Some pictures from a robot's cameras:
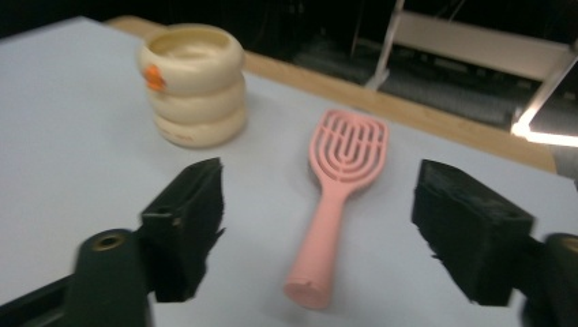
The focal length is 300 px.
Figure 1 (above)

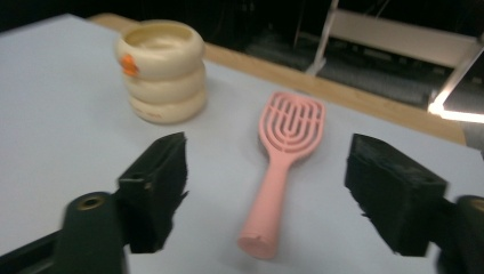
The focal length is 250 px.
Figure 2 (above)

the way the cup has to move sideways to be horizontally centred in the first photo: right.
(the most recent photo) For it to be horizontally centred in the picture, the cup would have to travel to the right.
